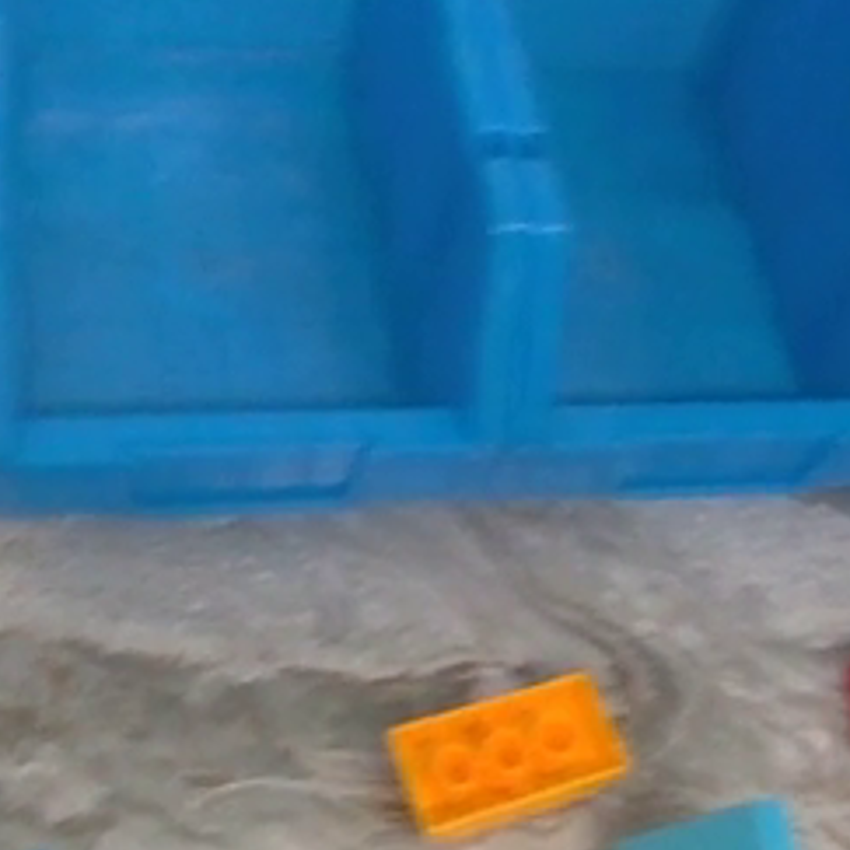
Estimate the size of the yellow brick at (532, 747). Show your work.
Physical size: about 6.3 cm
Edges: (408, 789), (610, 722)
Size in pixels = sqrt((610 - 408)^2 + (789 - 722)^2) = 213 px
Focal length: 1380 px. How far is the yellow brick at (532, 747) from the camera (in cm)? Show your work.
Depth = focal length * physical size / size in pixels = 1380 * 6.3 / 213 = 40.8 cm
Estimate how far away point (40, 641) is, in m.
0.41
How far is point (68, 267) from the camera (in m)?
0.48
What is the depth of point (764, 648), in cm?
44.9
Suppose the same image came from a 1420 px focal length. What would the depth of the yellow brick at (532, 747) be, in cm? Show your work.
Depth = focal length * physical size / size in pixels = 1420 * 6.3 / 213 = 42.0 cm
